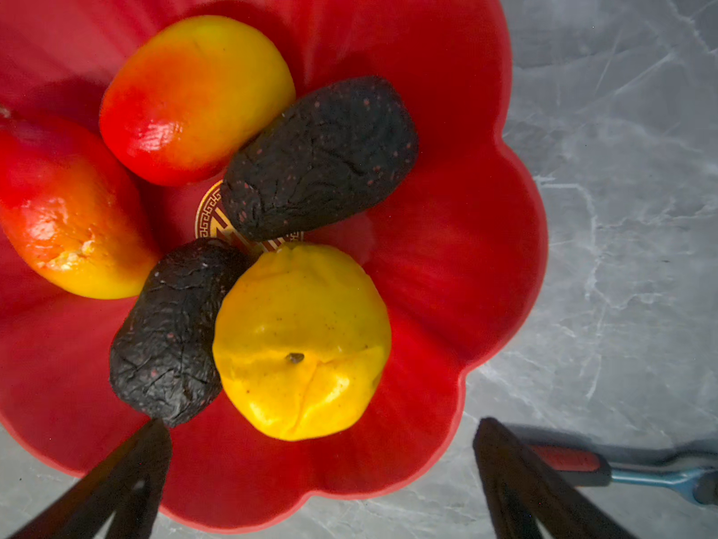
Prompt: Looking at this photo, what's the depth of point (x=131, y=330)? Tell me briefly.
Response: Depth: 4.5 inches.

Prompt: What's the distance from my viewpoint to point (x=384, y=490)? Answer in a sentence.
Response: I'd say 5.6 inches.

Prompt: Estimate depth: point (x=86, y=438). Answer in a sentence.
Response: It's 5.3 inches away.

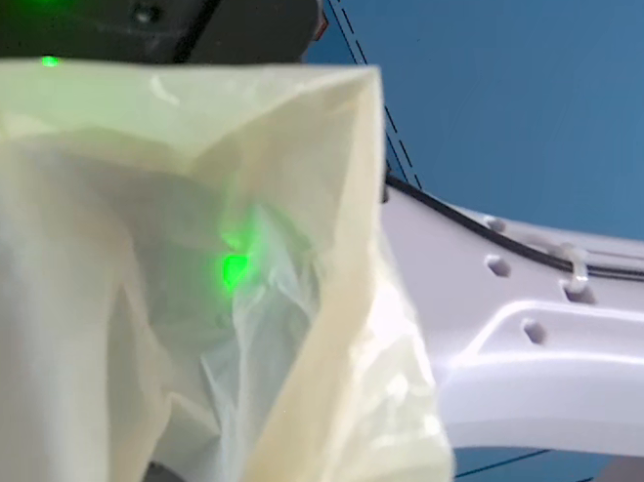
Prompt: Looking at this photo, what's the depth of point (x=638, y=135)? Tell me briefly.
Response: Depth: 29.1 inches.

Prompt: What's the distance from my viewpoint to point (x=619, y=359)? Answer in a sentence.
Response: I'd say 7.5 inches.

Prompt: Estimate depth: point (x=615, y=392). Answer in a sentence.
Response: It's 7.7 inches away.

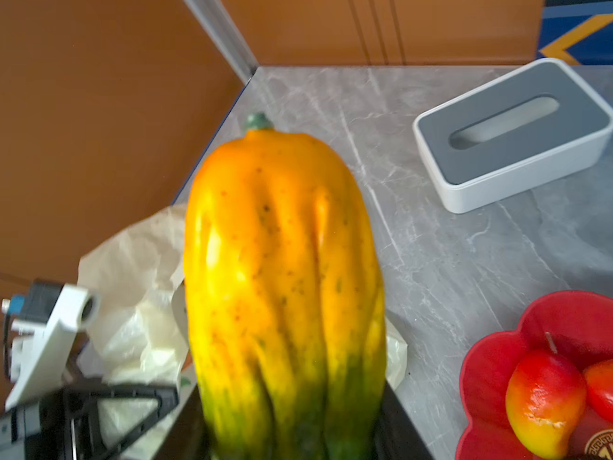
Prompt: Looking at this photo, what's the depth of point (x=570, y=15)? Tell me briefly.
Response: Depth: 15.6 inches.

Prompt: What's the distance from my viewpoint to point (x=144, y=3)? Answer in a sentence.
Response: I'd say 22.7 inches.

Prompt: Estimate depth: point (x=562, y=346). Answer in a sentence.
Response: It's 11.9 inches away.

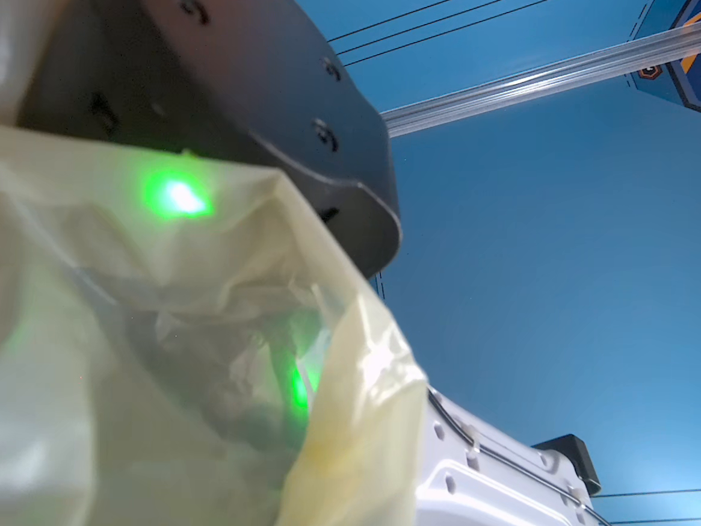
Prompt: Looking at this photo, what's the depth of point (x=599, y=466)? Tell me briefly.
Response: Depth: 29.6 inches.

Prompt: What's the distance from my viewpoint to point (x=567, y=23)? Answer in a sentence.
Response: I'd say 30.3 inches.

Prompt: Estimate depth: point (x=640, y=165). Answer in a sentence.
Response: It's 32.5 inches away.

